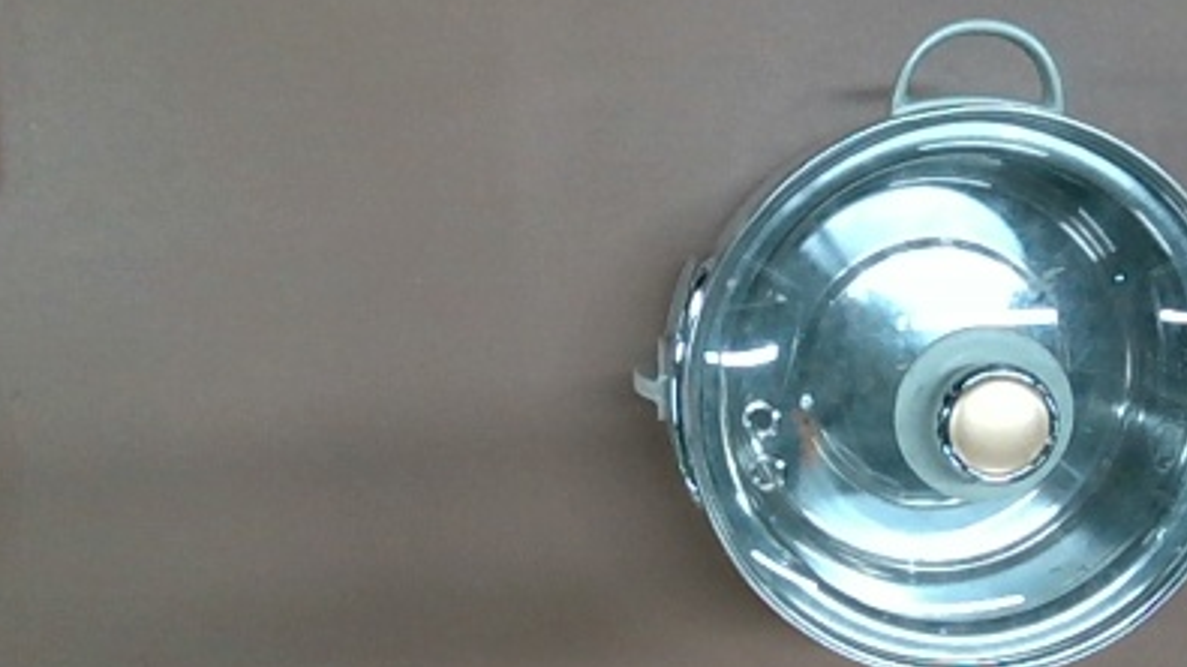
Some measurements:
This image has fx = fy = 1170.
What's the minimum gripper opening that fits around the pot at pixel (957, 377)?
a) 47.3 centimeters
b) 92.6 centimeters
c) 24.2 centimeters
c) 24.2 centimeters
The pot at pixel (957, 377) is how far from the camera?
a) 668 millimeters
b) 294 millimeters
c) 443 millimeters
c) 443 millimeters
